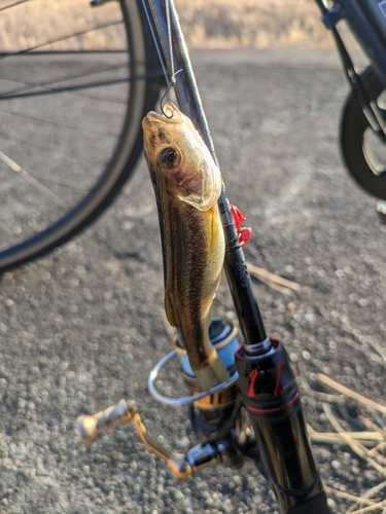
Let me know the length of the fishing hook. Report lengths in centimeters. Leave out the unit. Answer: 2.5
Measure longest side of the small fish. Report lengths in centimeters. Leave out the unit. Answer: 14.4
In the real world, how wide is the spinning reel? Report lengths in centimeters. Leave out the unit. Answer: 9.7
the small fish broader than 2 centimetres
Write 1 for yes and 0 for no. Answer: 1
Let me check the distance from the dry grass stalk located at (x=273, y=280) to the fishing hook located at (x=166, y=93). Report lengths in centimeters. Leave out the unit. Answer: 38.7
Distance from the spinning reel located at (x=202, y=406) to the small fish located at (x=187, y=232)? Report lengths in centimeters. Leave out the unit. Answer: 13.7
